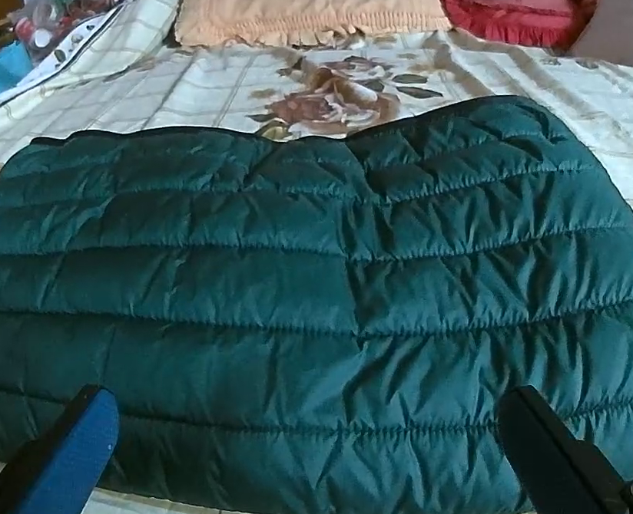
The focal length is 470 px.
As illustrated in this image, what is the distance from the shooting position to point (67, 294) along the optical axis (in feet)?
0.706

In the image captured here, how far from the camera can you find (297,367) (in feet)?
0.612

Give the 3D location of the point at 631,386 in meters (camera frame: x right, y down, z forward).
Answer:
(0.134, 0.055, 0.164)

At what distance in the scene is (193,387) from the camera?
7.27 inches

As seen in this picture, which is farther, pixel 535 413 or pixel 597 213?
pixel 597 213

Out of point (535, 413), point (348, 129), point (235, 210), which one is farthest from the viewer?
point (348, 129)

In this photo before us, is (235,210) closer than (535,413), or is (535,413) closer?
(535,413)

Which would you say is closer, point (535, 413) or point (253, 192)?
point (535, 413)

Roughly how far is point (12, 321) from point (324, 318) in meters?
0.163

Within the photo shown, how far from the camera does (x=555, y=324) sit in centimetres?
18.7

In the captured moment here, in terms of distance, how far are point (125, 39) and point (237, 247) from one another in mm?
992

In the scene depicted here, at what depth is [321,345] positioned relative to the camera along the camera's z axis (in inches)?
7.59

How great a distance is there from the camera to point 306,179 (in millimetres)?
264

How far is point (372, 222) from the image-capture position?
9.44 inches

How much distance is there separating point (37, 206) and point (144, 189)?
79 millimetres

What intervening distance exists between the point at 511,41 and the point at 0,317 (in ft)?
3.437

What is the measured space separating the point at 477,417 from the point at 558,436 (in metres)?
0.097

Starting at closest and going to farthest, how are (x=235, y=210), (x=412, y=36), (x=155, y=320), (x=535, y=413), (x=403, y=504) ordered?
(x=535, y=413) → (x=403, y=504) → (x=155, y=320) → (x=235, y=210) → (x=412, y=36)

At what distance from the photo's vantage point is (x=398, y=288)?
21.1cm

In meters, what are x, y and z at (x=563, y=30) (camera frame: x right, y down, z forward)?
(0.562, -0.510, 0.877)

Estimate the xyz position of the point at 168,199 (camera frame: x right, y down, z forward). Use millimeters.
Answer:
(-81, -32, 249)

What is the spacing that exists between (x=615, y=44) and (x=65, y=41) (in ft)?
4.098

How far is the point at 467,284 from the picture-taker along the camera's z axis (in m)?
0.207
